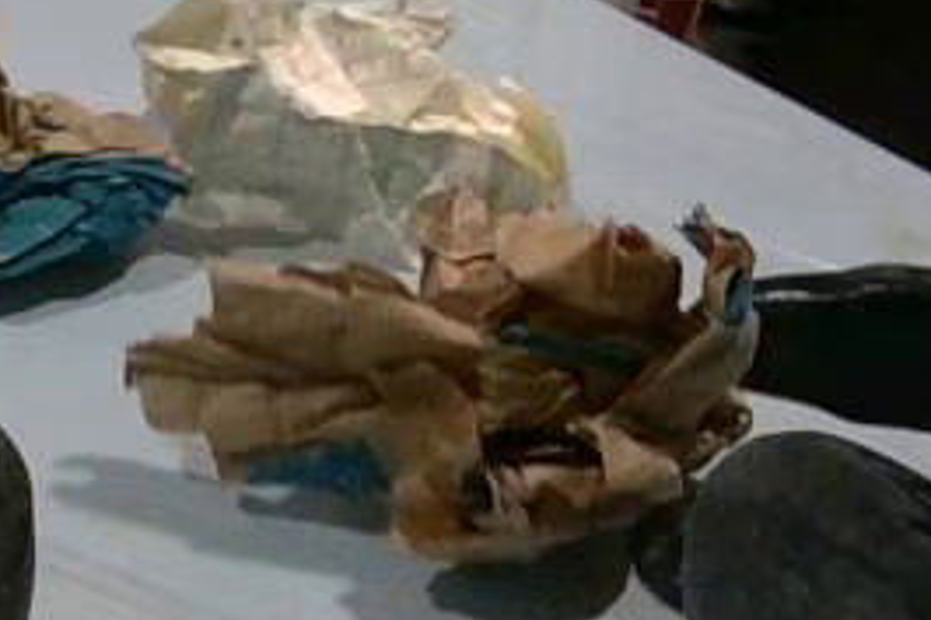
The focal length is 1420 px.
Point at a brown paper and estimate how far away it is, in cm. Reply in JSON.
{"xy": [533, 394], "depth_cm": 20.8}
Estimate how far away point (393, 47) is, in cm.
36.0
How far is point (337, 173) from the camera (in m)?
0.312
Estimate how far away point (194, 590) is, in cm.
21.3
